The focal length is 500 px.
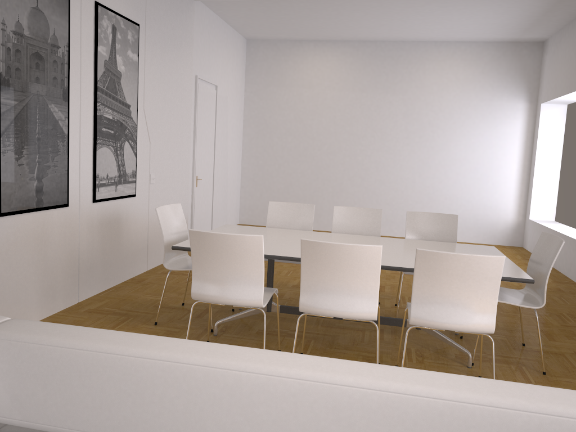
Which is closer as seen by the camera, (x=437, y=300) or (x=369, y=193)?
(x=437, y=300)

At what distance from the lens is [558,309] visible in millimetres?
5014

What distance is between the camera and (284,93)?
9323 mm

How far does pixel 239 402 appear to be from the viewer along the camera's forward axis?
1.30 m

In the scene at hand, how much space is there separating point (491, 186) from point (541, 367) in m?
5.69

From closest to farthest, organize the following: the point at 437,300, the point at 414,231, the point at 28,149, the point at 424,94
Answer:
the point at 437,300 < the point at 28,149 < the point at 414,231 < the point at 424,94

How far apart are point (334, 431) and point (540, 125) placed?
8360 mm

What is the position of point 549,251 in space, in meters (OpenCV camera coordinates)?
(1.89, 0.33, 3.60)

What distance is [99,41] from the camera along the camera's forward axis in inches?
175

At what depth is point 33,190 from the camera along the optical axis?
3753 millimetres

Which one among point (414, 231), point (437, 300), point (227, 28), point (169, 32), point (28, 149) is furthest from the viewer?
point (227, 28)

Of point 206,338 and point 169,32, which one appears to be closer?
point 206,338

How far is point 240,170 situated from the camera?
959 centimetres

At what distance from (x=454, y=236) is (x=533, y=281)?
1582 mm

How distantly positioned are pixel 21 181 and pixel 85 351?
267 cm

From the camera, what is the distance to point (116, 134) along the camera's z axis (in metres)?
4.83

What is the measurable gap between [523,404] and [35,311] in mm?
3726

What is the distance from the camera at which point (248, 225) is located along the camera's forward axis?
9.63 m

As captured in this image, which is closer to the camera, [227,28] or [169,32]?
[169,32]

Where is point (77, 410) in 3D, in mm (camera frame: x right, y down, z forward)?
(-582, 569, 1382)

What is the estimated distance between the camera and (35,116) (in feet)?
12.2

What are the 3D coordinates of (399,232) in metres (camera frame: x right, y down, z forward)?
(2.05, 0.49, 9.14)

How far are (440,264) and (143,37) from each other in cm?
400
